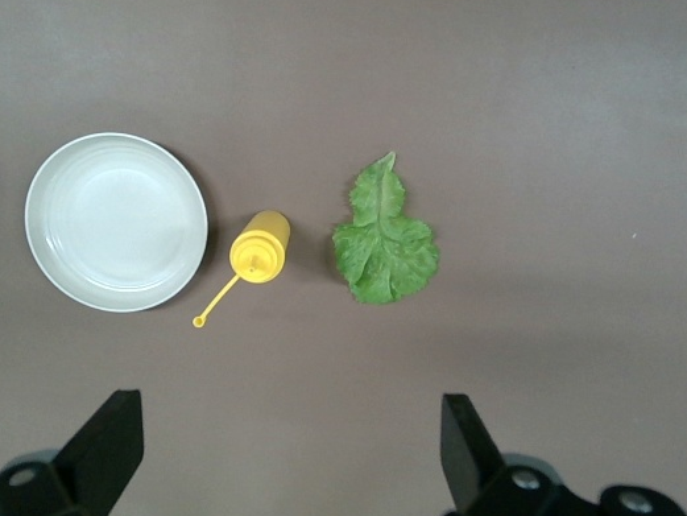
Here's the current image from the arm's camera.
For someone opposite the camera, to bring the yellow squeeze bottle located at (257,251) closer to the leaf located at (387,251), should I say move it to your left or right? left
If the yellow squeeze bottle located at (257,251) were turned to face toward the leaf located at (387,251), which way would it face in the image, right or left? right
